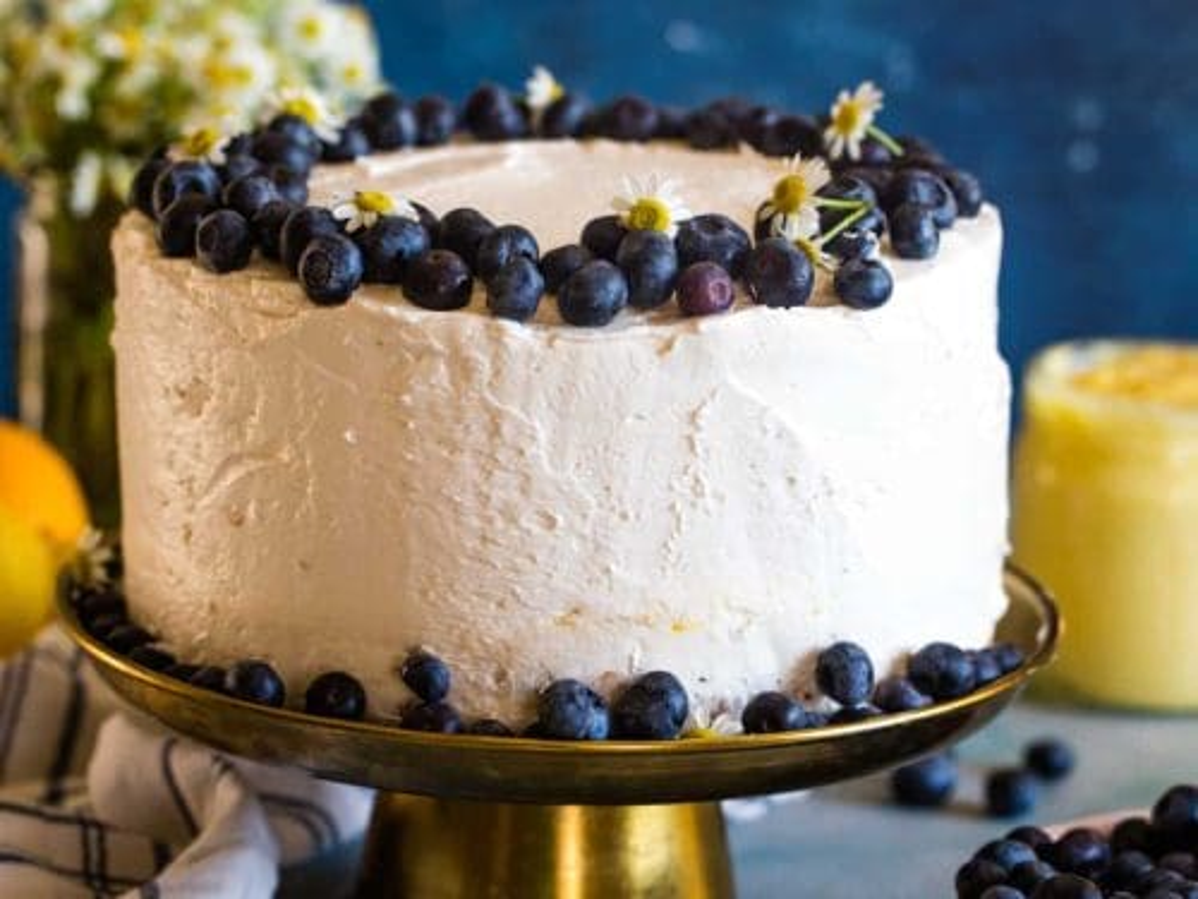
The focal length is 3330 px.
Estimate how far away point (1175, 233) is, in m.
1.141
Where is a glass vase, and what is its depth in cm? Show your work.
Position in the image: (70, 336)
Endpoints: (51, 183), (97, 523)
Span in the image = √((97 - 51)² + (523 - 183)²) = 343 px
True span ≈ 9.6 cm
Distance from the camera = focal length · true span / span in the image = 3330 · 9.6 / 343 = 93.2 cm
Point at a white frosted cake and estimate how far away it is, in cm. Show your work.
Position in the image: (559, 456)
Endpoints: (120, 442), (1005, 463)
Span in the image = √((1005 - 120)² + (463 - 442)²) = 885 px
True span ≈ 17.1 cm
Distance from the camera = focal length · true span / span in the image = 3330 · 17.1 / 885 = 64.3 cm
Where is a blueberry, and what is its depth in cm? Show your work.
Position in the image: (391, 248)
Endpoints: (362, 272), (422, 226)
Span in the image = √((422 - 362)² + (272 - 226)²) = 76 px
True span ≈ 1.4 cm
Distance from the camera = focal length · true span / span in the image = 3330 · 1.4 / 76 = 61.3 cm
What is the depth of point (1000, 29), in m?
1.119
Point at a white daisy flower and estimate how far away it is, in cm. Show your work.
Position in the image: (370, 209)
Endpoints: (334, 212), (413, 207)
Span in the image = √((413 - 334)² + (212 - 207)²) = 79 px
True span ≈ 1.5 cm
Distance from the camera = focal length · true span / span in the image = 3330 · 1.5 / 79 = 63.2 cm
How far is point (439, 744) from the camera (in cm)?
62.9
